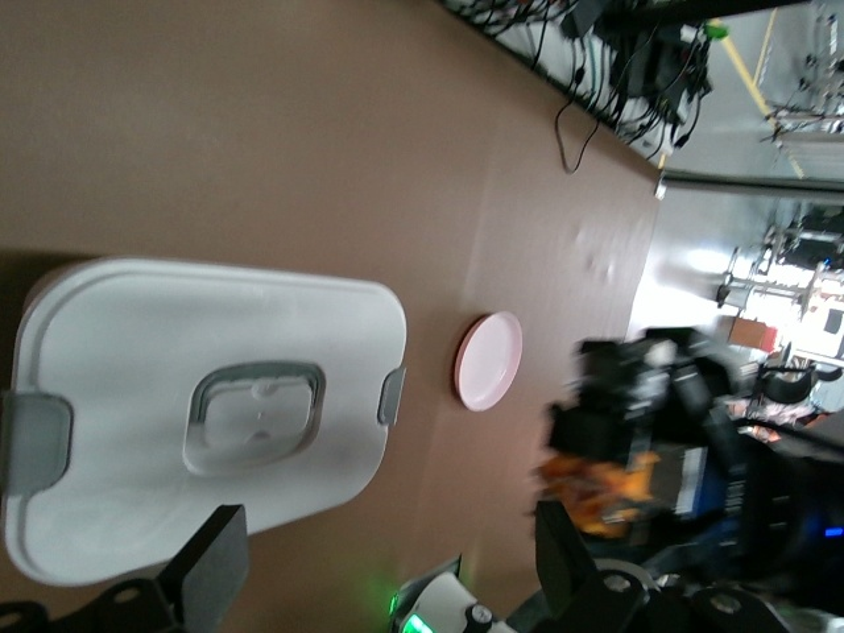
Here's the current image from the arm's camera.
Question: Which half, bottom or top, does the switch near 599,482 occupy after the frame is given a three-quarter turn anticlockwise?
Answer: Bottom.

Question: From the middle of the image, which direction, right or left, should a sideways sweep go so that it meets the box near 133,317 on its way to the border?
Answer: Left.

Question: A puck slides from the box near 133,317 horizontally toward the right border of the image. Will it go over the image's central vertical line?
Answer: Yes.

